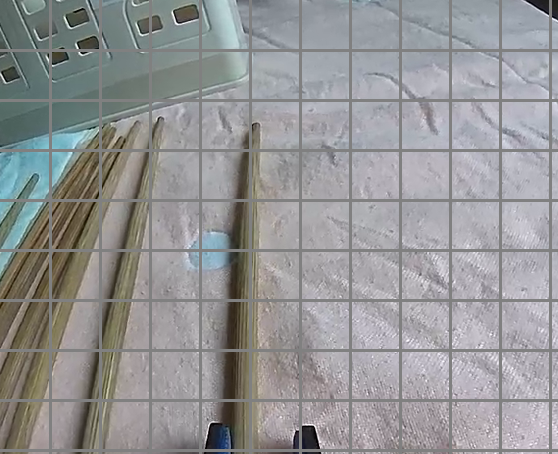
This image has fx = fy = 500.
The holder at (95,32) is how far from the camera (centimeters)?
27.3 centimeters

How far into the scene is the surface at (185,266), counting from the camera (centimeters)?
18.6 centimeters

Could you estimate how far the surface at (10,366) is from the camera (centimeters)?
15.9 centimeters

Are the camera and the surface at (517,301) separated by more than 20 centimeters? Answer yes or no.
No

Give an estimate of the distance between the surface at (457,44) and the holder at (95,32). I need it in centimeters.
22.7 centimeters

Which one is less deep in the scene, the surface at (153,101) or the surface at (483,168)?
The surface at (483,168)

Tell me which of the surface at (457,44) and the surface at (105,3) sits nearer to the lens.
The surface at (105,3)

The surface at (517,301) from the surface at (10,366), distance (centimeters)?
17.8 centimeters

